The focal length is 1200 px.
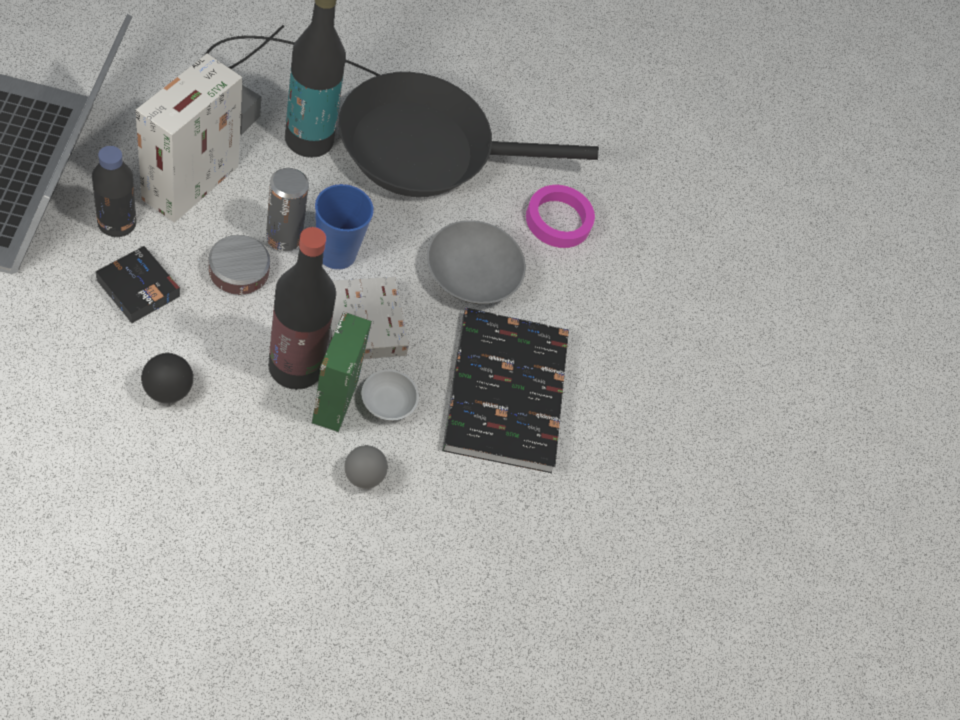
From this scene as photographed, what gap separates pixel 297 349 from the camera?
1.549 meters

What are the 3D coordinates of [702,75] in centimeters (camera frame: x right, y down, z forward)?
(39.0, -49.9, 211.0)

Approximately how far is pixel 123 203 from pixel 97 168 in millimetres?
61

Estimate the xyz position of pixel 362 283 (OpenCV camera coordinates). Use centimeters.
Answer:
(-16.7, -10.9, 171.3)

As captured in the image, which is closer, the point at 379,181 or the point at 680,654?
the point at 680,654

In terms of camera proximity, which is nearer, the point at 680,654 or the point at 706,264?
the point at 680,654

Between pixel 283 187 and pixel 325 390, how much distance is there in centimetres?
30.3

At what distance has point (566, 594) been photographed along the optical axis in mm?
1568

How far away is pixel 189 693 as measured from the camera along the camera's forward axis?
1.412 m

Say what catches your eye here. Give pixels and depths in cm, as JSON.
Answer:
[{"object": "can", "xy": [239, 264], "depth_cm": 168.3}, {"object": "ball", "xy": [167, 378], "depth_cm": 154.2}]

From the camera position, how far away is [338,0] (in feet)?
6.651

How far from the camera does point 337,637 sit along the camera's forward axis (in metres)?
1.480

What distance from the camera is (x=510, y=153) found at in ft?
6.157

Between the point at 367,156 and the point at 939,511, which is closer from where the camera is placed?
the point at 939,511

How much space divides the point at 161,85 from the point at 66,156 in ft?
1.261

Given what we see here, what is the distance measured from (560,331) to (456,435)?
0.239m

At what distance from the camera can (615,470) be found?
1.676 m

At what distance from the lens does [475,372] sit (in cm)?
168.6
